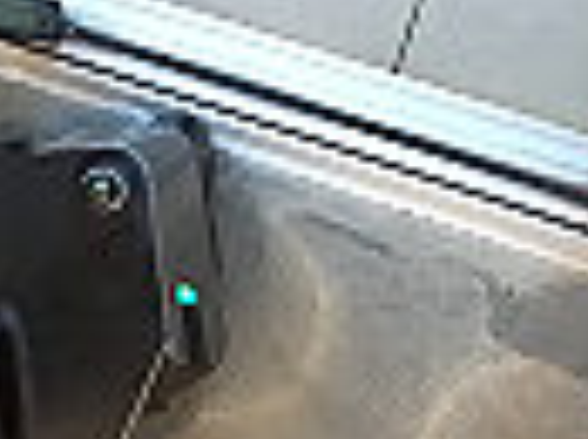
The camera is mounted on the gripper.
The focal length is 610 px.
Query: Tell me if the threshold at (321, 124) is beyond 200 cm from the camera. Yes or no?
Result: No.
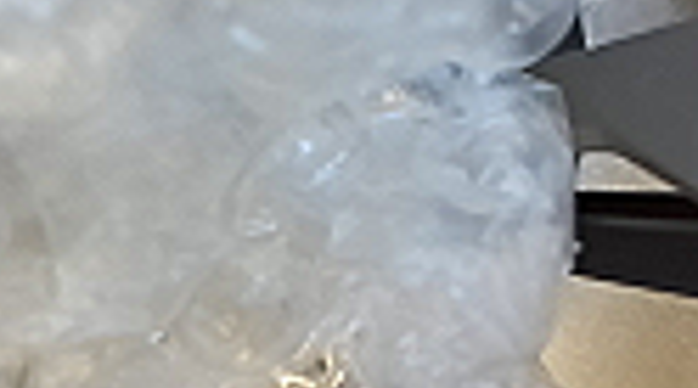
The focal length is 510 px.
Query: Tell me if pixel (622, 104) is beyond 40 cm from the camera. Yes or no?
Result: No.
